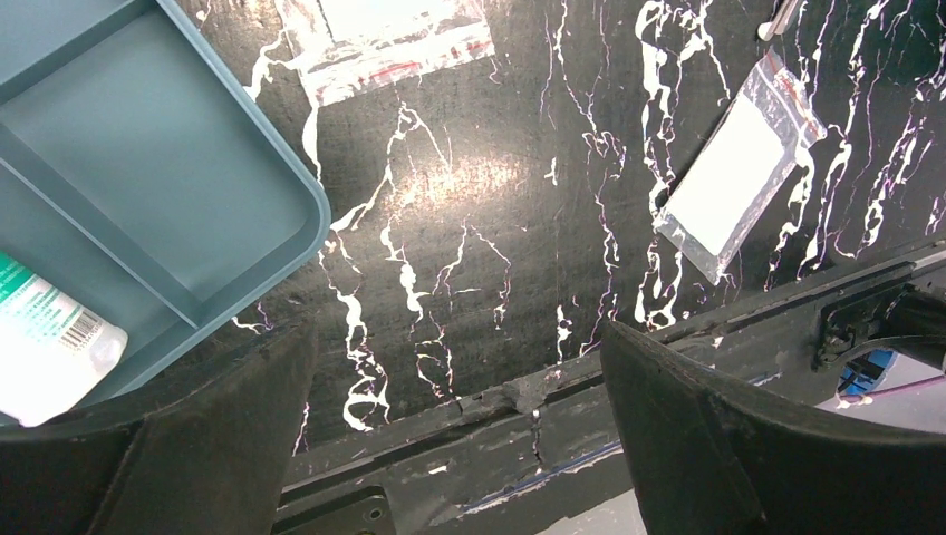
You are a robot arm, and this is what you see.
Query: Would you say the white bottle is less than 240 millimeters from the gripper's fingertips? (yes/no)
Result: yes
